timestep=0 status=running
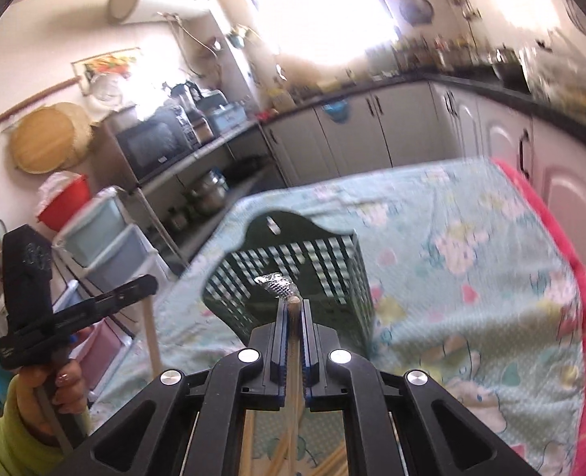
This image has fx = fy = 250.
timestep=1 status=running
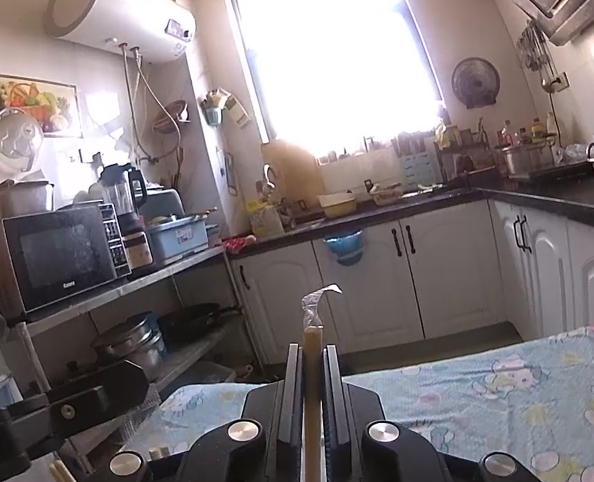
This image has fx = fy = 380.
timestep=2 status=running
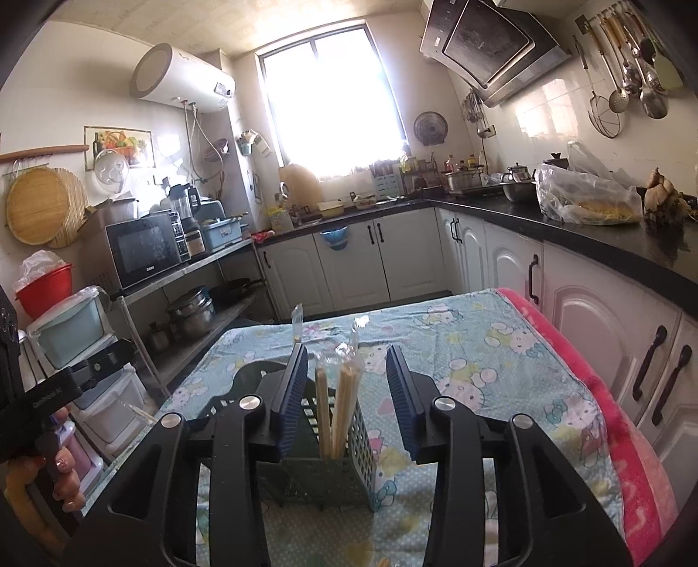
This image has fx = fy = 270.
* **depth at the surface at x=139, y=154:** 1149 mm.
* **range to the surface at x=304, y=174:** 2171 mm.
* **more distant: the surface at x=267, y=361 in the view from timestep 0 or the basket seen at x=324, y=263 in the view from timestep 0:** The basket seen at x=324, y=263 in the view from timestep 0.
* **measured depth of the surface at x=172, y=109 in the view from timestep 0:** 1070 mm.
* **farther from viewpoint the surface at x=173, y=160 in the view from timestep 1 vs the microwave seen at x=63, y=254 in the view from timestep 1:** The surface at x=173, y=160 in the view from timestep 1.
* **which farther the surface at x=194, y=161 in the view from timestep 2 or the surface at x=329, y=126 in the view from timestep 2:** The surface at x=329, y=126 in the view from timestep 2.
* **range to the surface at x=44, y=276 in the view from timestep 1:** 880 mm.
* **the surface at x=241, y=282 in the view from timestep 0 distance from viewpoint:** 299 mm.
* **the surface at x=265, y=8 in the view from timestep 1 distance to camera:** 2326 mm.
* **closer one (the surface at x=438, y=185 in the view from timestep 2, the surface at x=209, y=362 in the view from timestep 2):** The surface at x=209, y=362 in the view from timestep 2.
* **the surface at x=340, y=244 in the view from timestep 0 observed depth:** 256 mm.
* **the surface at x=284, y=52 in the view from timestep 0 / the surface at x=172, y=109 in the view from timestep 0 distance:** 1387 mm.
